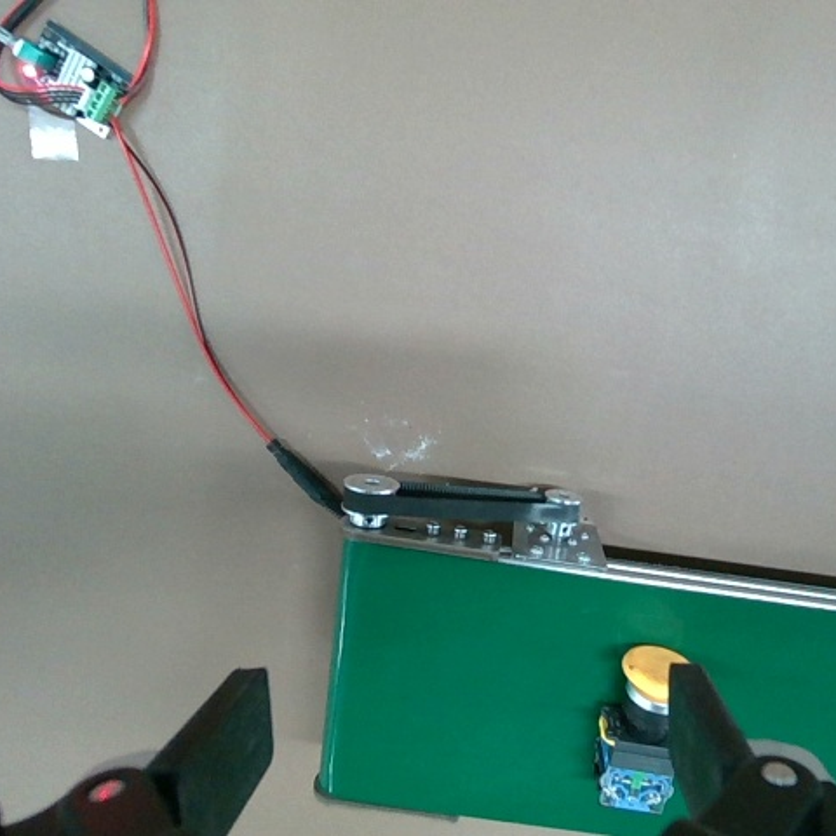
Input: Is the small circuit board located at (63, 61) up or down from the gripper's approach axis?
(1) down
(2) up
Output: 2
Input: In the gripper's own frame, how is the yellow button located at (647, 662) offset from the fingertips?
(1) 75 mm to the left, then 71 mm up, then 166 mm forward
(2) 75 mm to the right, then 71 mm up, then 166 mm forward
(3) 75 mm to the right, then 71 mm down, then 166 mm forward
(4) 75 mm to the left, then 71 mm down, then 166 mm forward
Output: 3
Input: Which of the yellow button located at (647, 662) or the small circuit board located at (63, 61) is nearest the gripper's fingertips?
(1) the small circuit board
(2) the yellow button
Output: 2
